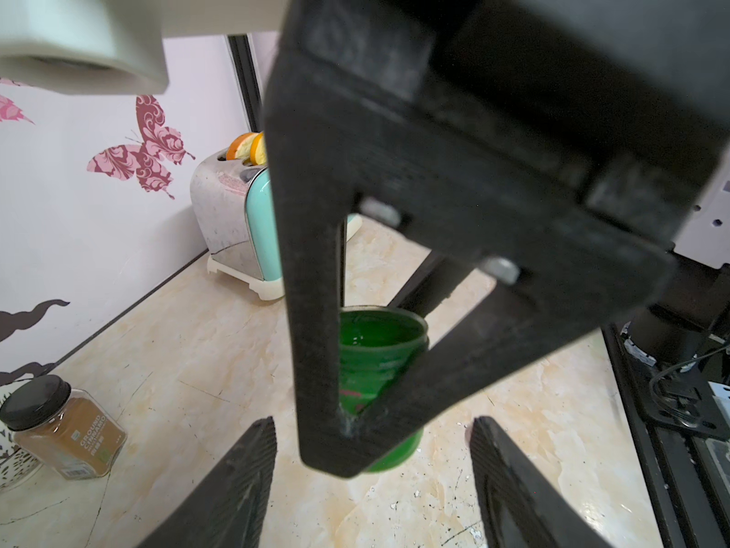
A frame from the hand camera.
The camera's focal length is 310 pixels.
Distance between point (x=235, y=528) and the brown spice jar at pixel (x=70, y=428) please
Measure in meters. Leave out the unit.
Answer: 0.334
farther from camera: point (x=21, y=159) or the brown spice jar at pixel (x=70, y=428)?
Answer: point (x=21, y=159)
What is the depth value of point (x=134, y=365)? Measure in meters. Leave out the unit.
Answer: 0.431
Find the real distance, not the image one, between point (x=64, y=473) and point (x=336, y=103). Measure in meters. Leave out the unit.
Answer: 0.444
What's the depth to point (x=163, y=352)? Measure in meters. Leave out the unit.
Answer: 0.444
